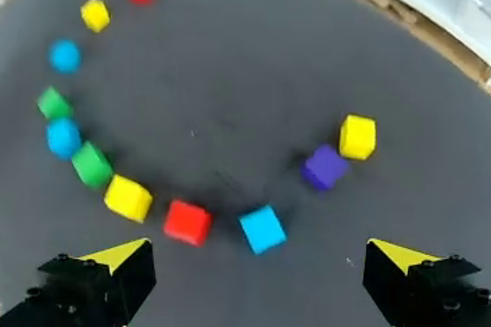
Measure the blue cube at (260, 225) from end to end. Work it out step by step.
True size ≈ 3.4 cm
Edge pixels: (254, 211), (271, 246)
Size in pixels = √((271 - 254)² + (246 - 211)²) = 39 px
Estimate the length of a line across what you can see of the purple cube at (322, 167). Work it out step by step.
True size ≈ 3.4 cm
Edge pixels: (310, 155), (336, 180)
Size in pixels = √((336 - 310)² + (180 - 155)²) = 36 px
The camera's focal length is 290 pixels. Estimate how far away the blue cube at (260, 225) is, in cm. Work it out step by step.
Distance = focal length · true size / size in pixels = 290 · 3.4 / 39 = 25.3 cm
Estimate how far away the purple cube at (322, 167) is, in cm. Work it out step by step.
Distance = focal length · true size / size in pixels = 290 · 3.4 / 36 = 27.4 cm
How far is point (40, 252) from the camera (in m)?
0.246
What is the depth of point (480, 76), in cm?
129.0
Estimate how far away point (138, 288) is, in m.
0.090
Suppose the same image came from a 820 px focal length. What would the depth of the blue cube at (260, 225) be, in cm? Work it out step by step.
Distance = focal length · true size / size in pixels = 820 · 3.4 / 39 = 71.5 cm
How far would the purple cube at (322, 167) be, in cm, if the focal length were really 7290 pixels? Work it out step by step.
Distance = focal length · true size / size in pixels = 7290 · 3.4 / 36 = 688.5 cm
